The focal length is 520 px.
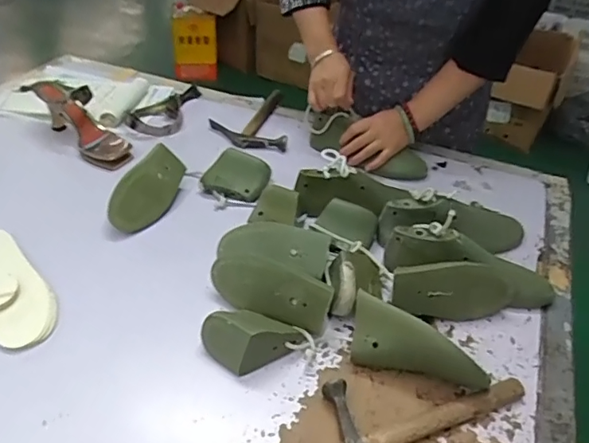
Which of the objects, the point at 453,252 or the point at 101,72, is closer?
the point at 453,252

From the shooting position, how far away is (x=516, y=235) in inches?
31.94

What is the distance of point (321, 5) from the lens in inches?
37.04

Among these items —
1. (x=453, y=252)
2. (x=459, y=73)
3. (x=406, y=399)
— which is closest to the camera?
(x=406, y=399)

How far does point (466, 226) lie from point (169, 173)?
0.47m

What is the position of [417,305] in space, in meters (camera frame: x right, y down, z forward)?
(0.160, 0.110, 0.678)

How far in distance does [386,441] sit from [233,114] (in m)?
0.78

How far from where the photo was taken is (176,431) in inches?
21.78

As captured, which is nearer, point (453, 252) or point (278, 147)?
point (453, 252)

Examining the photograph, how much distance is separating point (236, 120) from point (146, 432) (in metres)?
0.74

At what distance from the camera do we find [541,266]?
2.575 feet

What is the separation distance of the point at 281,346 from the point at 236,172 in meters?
0.34

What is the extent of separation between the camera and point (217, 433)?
0.55 meters

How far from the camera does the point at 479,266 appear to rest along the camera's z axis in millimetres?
659

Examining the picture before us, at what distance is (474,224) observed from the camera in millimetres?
794

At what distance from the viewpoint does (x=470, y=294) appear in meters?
0.67

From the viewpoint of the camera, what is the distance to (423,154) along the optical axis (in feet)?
3.26

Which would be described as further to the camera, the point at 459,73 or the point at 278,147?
the point at 278,147

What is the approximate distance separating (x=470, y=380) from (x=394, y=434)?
0.369ft

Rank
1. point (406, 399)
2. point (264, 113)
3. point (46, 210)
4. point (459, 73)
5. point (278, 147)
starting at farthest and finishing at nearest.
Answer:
point (264, 113)
point (278, 147)
point (459, 73)
point (46, 210)
point (406, 399)

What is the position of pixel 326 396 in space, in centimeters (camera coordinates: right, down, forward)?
(3.6, 19.5, 57.9)

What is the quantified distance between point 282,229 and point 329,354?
173 millimetres

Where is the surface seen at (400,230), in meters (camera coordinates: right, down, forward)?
(0.148, 0.013, 0.725)
